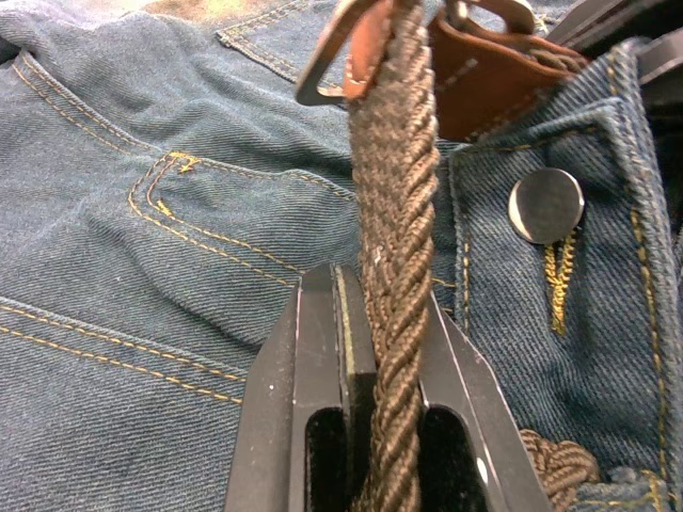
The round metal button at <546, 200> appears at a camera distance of 4 inches.
